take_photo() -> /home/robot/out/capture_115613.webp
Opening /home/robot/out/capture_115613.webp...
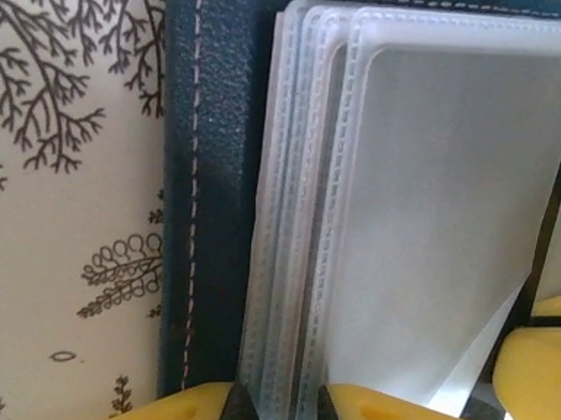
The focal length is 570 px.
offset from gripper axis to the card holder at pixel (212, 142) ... 0.4in left; 1.8in up
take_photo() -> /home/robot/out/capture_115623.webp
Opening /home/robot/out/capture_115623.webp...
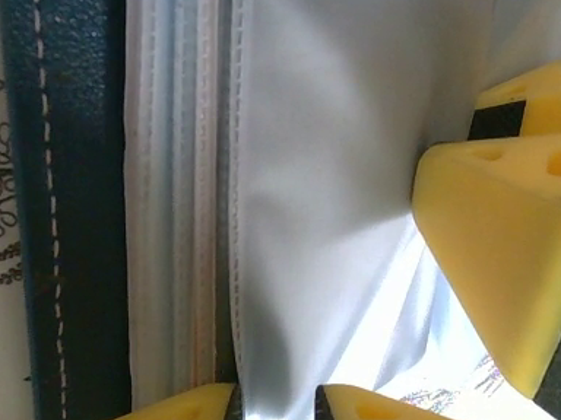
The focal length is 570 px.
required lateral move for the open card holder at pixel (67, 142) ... left
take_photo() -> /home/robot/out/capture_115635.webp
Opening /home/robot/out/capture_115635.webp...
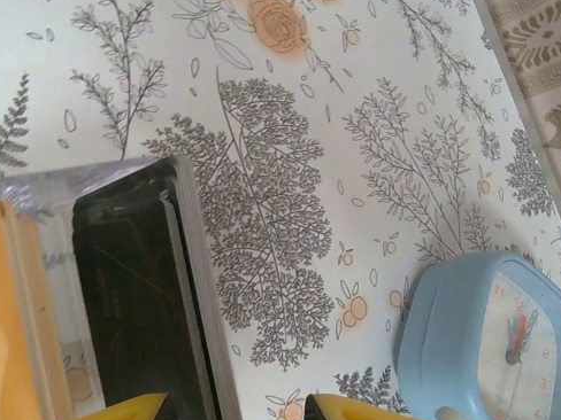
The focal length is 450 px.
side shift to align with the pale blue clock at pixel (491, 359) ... 4.7in right
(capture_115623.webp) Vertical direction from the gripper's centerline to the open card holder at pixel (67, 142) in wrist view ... up
